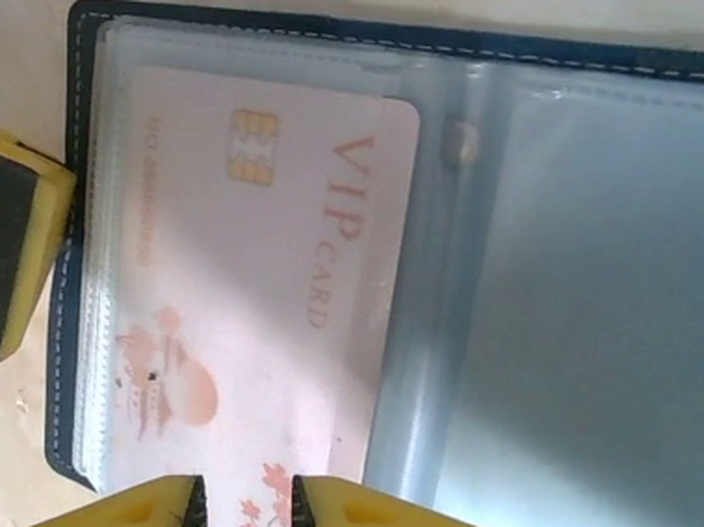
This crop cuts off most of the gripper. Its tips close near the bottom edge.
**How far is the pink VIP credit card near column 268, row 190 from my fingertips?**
~5.6 cm

